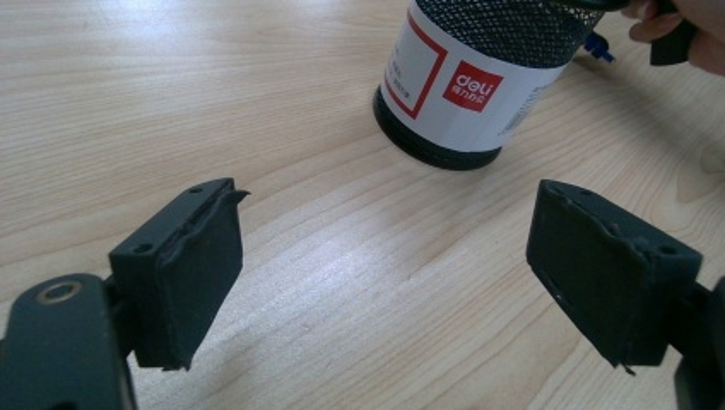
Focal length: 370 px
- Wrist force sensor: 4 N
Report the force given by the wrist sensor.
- The wrist force sensor reads 4 N.
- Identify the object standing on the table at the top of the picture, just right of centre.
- It is a mesh pen holder with a paper label wrapped around it.
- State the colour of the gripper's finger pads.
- Black
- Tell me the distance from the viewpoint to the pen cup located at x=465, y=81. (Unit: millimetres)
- I'd say 164 mm.
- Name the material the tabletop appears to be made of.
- Light wood or wood laminate
